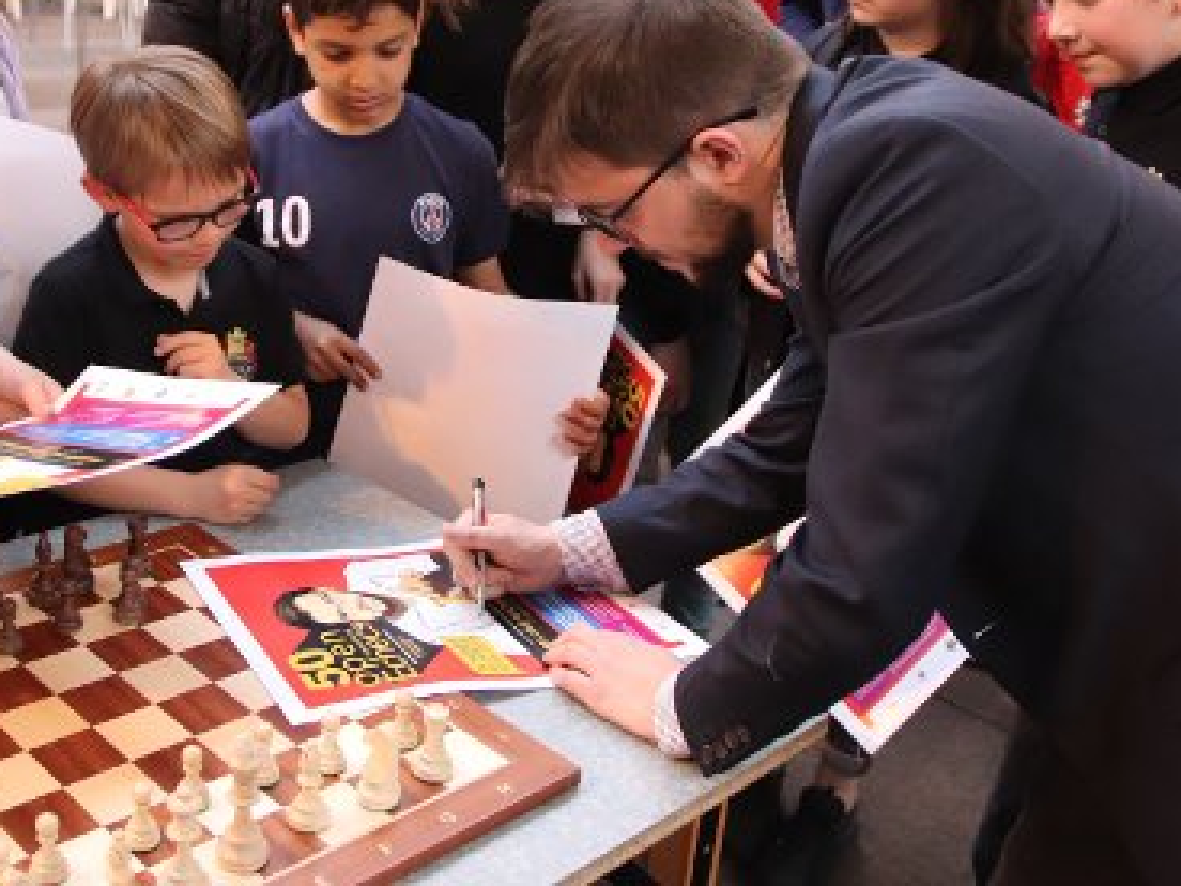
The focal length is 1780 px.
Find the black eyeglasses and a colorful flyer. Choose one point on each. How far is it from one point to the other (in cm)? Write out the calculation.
Black eyeglasses: pixel (649, 181), depth ~ 124.9 cm
Colorful flyer: pixel (11, 451), depth ~ 133.3 cm
Offset in the image plane ~ 51.0 cm
Depth offset = 133.3 - 124.9 = 8.4 cm
Distance = sqrt(offset in the image plane**2 + depth offset**2) = sqrt(51.0**2 + 8.4**2) = 51.7 cm
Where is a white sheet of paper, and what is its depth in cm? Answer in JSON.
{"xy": [4, 216], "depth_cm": 174.0}
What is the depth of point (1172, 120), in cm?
175.9
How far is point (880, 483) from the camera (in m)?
1.116
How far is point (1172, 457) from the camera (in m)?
1.128
